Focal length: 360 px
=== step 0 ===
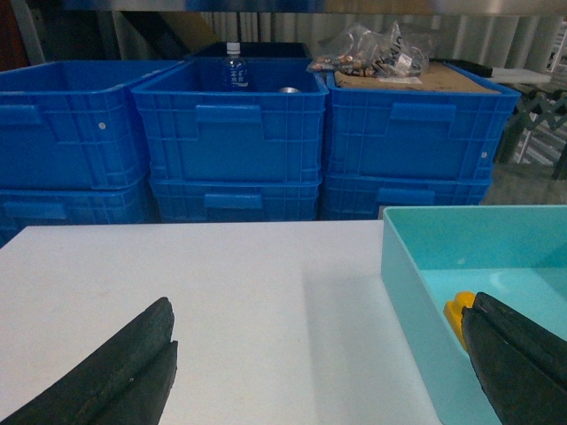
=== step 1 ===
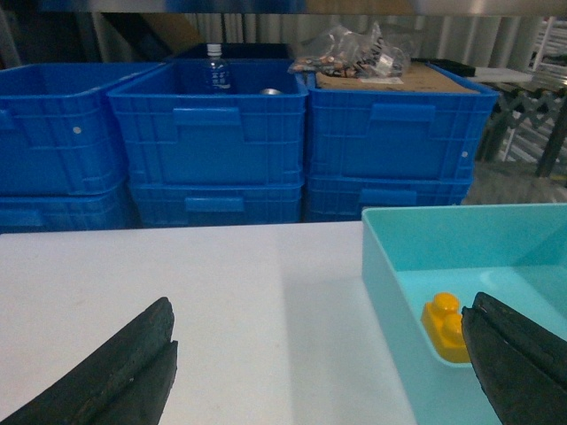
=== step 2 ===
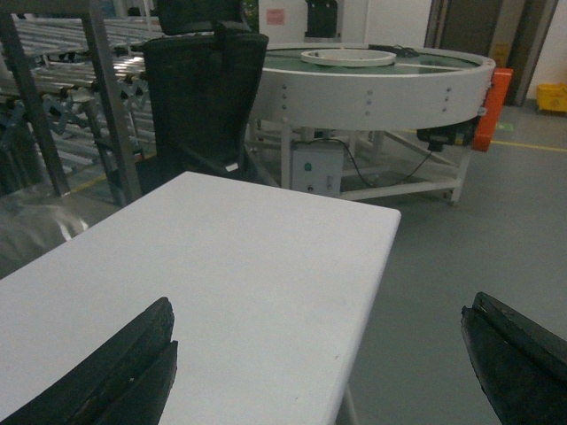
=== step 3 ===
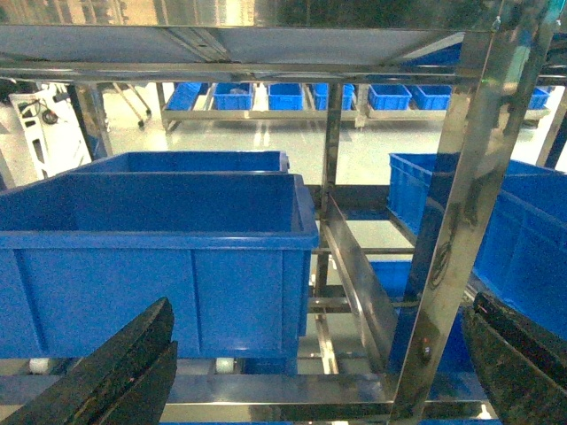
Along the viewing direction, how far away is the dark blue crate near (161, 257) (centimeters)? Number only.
38.4
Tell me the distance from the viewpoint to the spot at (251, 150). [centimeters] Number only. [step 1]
59.6
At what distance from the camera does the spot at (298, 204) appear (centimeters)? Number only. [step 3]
48.5
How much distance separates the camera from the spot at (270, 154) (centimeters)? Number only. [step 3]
98.3
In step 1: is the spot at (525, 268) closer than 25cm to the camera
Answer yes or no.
No
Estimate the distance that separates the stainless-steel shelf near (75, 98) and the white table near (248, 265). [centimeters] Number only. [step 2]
146.4
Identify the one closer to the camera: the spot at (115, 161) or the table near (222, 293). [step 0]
table near (222, 293)
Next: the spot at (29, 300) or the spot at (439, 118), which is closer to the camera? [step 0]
spot at (29, 300)
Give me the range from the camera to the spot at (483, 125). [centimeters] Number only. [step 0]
61.1
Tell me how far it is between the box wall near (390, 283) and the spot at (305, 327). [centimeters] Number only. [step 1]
11.7
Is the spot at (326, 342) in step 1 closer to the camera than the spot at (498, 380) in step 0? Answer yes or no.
No
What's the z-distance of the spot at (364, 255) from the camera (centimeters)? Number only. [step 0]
53.5
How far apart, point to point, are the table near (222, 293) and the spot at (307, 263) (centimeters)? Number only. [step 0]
12.9
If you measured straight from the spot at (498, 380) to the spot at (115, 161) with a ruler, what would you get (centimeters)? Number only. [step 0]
60.3
